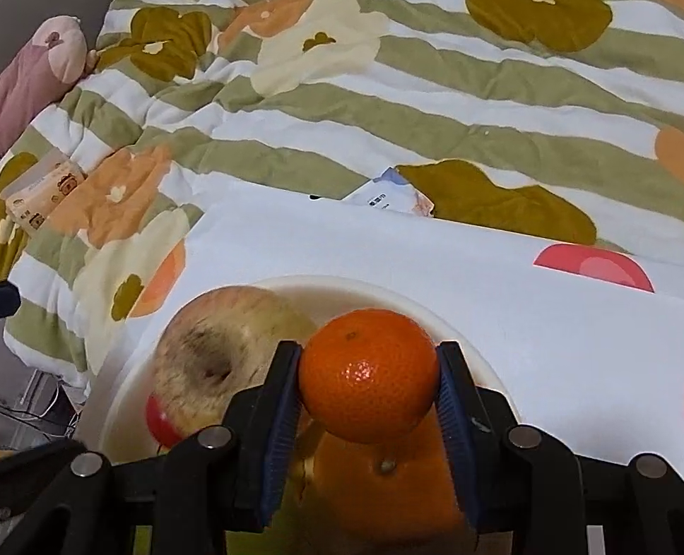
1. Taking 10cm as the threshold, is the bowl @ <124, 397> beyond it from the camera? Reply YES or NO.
YES.
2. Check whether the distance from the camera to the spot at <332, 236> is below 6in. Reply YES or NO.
NO.
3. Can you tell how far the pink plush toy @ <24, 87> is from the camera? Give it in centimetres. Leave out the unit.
67.2
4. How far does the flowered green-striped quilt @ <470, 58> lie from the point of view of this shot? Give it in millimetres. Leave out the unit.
558
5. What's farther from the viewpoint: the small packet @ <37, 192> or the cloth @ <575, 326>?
small packet
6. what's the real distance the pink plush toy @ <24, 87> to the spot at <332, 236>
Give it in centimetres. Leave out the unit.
87.1
